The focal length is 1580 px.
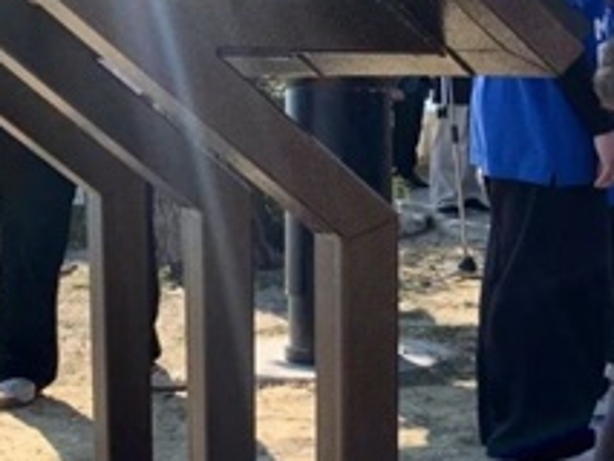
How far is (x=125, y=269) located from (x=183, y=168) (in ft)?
1.35

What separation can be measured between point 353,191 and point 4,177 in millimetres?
3731

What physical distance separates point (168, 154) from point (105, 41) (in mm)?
723

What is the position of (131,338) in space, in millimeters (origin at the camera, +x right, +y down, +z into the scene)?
(-325, 204, 3050)

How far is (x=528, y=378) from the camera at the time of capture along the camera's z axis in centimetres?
469

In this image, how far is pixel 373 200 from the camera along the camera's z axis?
6.97 feet

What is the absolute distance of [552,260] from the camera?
4.57 m

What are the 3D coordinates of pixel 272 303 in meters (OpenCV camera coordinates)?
(-0.17, 0.38, 8.34)

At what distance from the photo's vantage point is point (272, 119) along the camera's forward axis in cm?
204

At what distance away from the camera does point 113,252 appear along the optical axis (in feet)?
9.93

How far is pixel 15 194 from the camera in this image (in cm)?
570

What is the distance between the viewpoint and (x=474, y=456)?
15.9ft

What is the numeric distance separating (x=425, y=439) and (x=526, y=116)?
47.6 inches

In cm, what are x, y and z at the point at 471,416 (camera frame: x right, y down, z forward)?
(57, 65, 545)

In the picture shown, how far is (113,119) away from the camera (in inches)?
101

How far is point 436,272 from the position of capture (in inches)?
363
